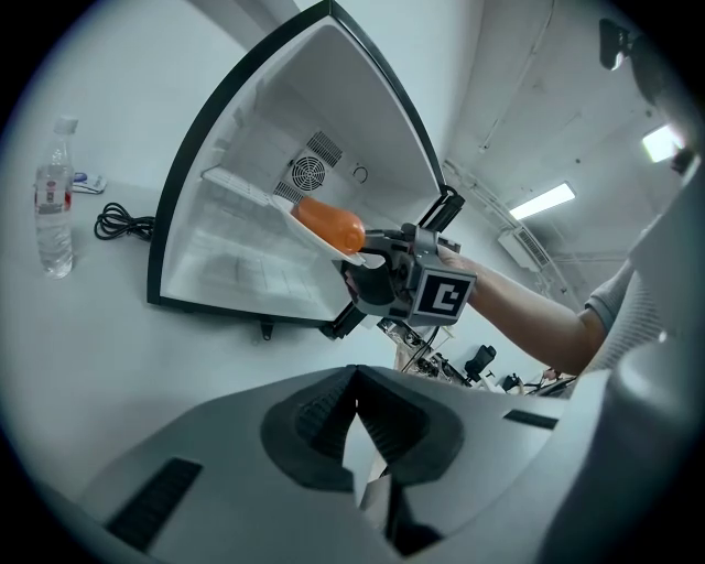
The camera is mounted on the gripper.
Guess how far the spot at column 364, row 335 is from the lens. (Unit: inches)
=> 23 in
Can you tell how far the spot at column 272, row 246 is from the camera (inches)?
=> 17 in
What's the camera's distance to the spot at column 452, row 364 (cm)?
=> 318 cm
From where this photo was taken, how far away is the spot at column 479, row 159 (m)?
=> 1.84 m
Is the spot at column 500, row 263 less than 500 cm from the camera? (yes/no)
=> yes
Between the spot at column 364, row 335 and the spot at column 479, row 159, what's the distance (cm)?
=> 313 cm
